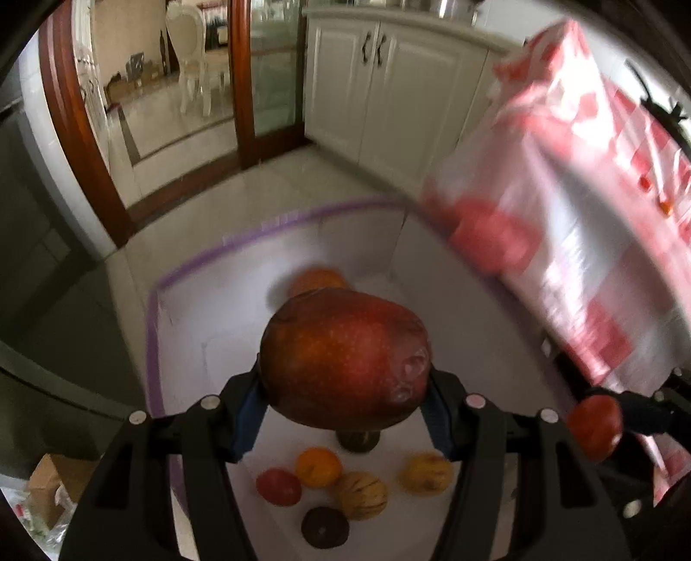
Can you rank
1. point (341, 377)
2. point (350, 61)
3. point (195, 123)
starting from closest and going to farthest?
1. point (341, 377)
2. point (350, 61)
3. point (195, 123)

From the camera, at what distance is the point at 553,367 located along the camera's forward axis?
0.491ft

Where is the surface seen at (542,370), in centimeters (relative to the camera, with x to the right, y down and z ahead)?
(15.7, 6.9, 16.0)

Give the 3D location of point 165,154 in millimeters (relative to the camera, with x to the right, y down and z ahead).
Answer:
(-1159, -837, 1281)

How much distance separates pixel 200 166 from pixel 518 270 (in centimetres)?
153.7

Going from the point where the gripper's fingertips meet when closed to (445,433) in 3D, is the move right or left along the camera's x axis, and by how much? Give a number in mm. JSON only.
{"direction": "right", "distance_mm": 31}

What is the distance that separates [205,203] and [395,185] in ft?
2.718

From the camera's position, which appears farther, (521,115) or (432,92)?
(432,92)

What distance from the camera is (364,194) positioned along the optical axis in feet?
3.746

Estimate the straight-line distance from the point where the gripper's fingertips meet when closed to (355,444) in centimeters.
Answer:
12.5

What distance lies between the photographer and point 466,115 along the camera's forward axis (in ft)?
1.998

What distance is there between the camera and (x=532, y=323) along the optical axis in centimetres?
16.5

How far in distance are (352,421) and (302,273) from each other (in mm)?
190

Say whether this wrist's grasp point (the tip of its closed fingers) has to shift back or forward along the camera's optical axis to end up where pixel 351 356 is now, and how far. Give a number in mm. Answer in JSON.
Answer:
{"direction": "back", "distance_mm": 54}

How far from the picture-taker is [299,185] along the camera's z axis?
3.759ft

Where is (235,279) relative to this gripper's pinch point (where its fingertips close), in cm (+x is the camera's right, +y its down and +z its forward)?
(-9.4, -3.9, 8.7)

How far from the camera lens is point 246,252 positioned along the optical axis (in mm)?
205

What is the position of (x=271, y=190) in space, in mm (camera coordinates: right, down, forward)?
(-330, -423, 1116)

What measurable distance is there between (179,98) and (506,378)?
9.550 feet

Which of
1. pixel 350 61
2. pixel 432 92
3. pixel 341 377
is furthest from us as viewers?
pixel 350 61

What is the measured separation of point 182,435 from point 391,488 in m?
0.220

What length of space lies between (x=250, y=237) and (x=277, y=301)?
9.2 cm

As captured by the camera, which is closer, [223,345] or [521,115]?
[521,115]

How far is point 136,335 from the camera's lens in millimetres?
683

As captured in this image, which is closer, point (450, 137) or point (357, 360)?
point (357, 360)

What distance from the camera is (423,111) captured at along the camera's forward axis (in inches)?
27.79

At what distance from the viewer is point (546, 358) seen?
0.511 feet
